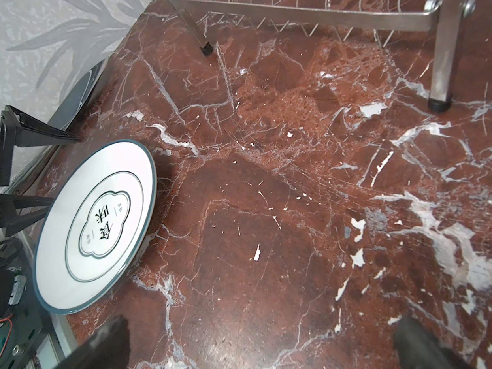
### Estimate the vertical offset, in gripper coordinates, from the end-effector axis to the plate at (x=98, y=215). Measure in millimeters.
down: 106

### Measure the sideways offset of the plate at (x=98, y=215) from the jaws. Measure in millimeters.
left: 198

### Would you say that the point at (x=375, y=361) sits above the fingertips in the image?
no

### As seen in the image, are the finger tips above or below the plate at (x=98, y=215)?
below

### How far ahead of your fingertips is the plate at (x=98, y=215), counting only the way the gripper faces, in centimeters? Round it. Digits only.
22

